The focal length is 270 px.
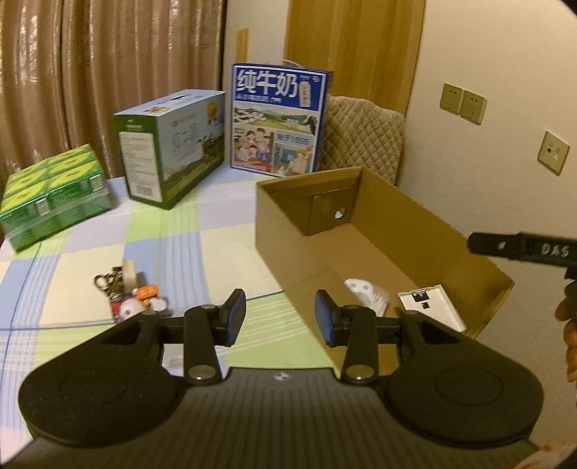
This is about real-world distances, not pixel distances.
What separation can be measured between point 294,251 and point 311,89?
38.9 centimetres

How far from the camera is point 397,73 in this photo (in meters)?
0.73

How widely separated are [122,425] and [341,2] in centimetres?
85.2

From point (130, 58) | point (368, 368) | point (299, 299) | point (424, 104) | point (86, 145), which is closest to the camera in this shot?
point (368, 368)

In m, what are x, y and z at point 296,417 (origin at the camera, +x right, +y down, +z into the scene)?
(0.003, 0.039, 0.046)

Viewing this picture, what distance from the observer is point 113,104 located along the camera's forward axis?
1121mm

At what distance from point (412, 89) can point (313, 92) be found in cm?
53.0

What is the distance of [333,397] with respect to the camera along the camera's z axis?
0.171 ft

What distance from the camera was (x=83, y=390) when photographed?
0.04m

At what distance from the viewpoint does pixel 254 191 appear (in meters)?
0.62

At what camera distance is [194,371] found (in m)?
0.06

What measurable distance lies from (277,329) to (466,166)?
0.75 meters

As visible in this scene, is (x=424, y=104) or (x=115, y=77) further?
(x=115, y=77)

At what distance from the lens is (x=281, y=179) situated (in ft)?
1.31

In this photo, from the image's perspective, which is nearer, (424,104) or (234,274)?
(234,274)

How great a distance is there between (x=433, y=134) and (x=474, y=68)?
0.940 ft

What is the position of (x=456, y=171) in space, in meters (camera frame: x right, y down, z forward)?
(0.565, -0.189, 0.721)

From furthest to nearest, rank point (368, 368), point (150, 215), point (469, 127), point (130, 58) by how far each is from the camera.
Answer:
point (130, 58) > point (469, 127) > point (150, 215) > point (368, 368)

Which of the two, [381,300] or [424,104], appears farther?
[424,104]

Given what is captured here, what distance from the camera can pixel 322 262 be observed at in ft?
0.87

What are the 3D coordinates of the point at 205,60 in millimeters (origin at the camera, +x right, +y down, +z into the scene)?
(-405, -907, 1193)

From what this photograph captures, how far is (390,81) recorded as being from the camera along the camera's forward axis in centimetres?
74.8

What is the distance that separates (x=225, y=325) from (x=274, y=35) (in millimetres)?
781
